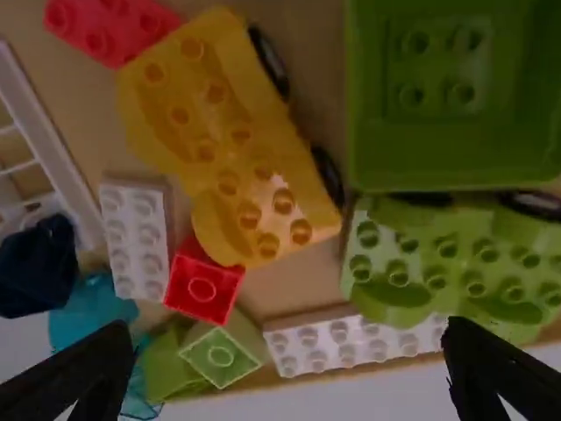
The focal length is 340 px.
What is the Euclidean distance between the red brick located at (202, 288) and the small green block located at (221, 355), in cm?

approx. 4.2 centimetres

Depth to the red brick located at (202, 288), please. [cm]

approx. 16.0 centimetres

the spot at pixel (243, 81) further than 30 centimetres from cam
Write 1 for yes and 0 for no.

0

